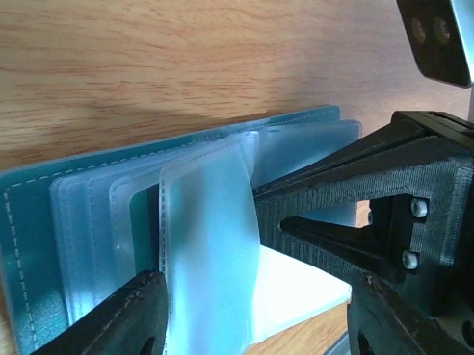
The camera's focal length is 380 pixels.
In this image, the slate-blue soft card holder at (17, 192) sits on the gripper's left.
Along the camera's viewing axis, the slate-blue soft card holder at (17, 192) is 9 cm out.
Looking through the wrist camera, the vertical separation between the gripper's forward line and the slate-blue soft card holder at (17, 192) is 3 cm up.
